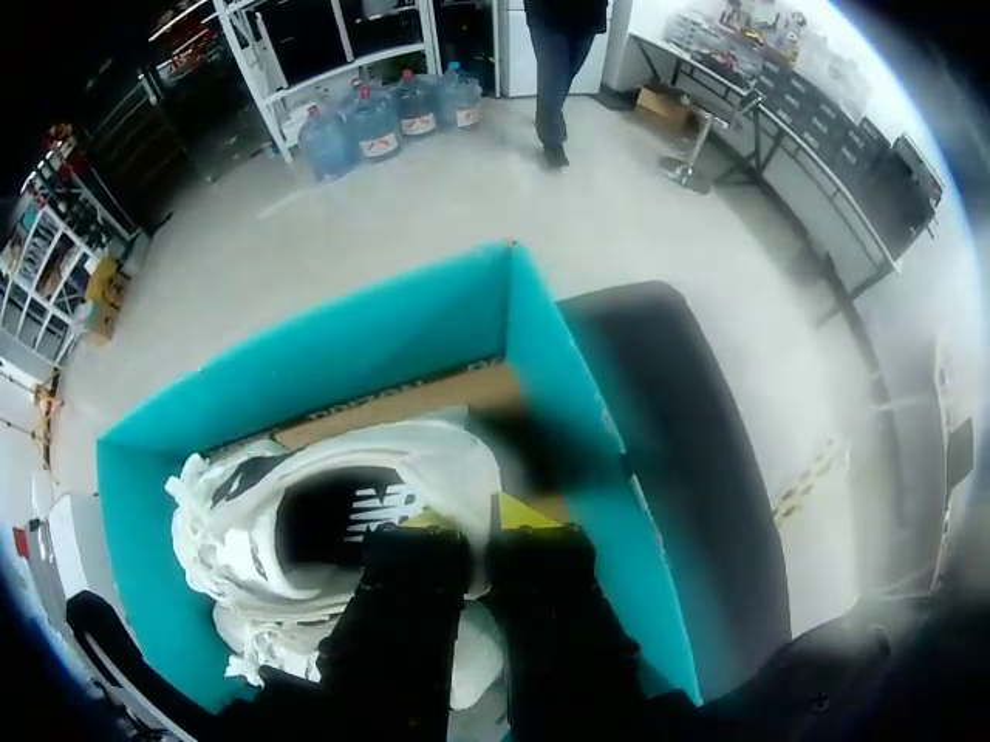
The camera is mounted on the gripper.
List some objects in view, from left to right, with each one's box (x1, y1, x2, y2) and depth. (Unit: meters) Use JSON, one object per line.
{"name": "teal shoe box", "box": [97, 244, 698, 711], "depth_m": 0.200}
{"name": "blue water jug", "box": [299, 105, 359, 181], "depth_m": 1.290}
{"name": "blue water jug", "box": [350, 85, 401, 162], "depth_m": 1.303}
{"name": "blue water jug", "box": [394, 70, 438, 139], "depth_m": 1.330}

